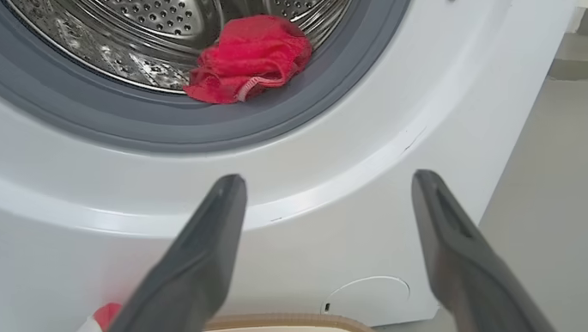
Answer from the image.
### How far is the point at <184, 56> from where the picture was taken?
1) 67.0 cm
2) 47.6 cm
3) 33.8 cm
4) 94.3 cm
1

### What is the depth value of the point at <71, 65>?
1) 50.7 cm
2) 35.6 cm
2

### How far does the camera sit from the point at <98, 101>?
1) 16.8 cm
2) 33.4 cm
2

